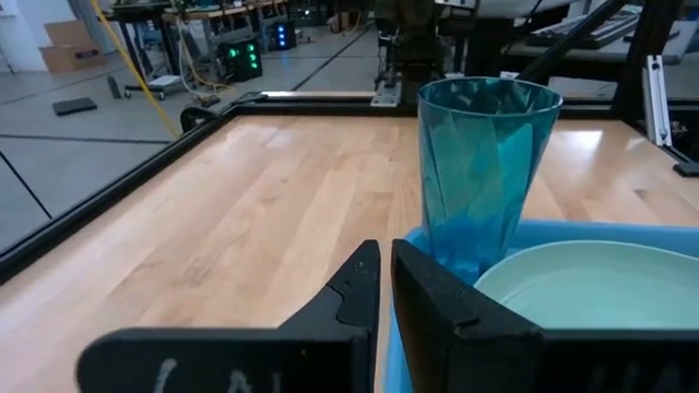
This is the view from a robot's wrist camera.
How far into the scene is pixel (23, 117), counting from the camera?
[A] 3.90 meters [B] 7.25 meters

A

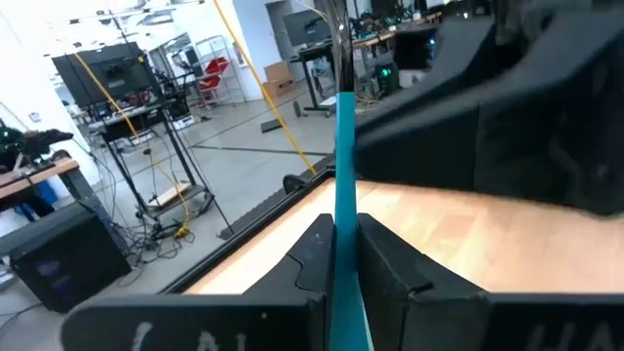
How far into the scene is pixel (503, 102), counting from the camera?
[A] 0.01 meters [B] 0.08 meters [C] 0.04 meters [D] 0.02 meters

B

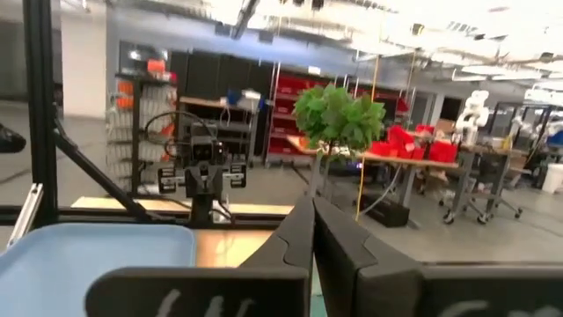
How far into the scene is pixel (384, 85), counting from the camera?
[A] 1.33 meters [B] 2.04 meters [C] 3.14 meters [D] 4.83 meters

D

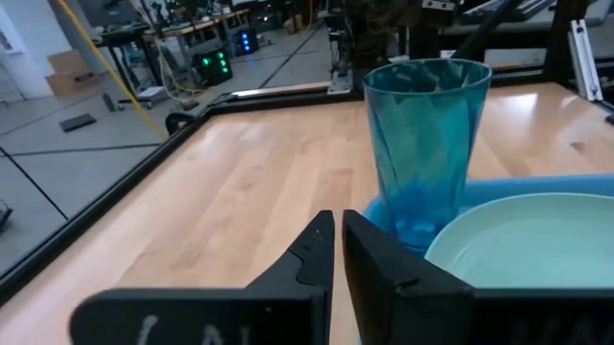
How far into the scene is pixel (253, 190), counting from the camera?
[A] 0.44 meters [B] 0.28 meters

A

